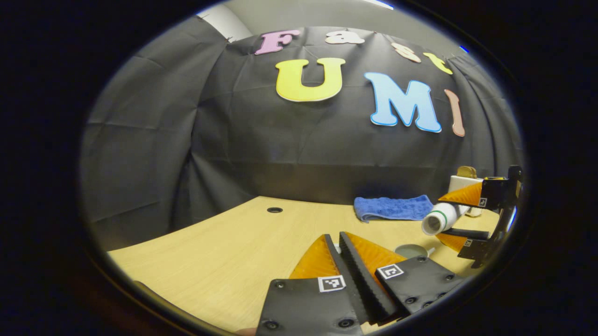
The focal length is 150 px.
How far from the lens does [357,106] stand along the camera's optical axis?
54.7 cm

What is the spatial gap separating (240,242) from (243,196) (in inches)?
18.15

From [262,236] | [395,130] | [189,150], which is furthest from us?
[189,150]

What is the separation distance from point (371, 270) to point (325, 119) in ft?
1.995

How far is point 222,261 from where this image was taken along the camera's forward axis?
7.41 inches

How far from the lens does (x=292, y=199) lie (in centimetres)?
64.7

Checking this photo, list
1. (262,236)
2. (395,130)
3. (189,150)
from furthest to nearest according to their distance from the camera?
(189,150) → (395,130) → (262,236)

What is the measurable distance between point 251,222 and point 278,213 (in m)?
0.118

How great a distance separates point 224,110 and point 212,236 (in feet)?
2.227

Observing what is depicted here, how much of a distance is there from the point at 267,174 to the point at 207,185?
1.216 ft

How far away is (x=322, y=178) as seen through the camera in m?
0.601

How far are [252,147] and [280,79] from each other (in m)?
0.422

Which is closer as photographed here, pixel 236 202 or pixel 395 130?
pixel 395 130

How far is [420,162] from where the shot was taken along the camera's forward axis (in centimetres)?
48.8

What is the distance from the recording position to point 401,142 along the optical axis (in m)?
0.508

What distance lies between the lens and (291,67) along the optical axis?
604 mm

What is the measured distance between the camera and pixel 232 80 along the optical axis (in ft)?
2.127

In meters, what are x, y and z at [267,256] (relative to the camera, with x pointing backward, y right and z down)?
(-0.232, -0.059, 0.188)

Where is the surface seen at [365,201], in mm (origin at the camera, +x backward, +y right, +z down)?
(-538, 267, 146)

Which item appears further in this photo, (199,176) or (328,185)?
(199,176)

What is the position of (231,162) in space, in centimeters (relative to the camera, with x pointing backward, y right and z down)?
(-66.4, -32.8, -4.3)

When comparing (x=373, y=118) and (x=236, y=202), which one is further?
(x=236, y=202)

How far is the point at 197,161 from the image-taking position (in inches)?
26.97
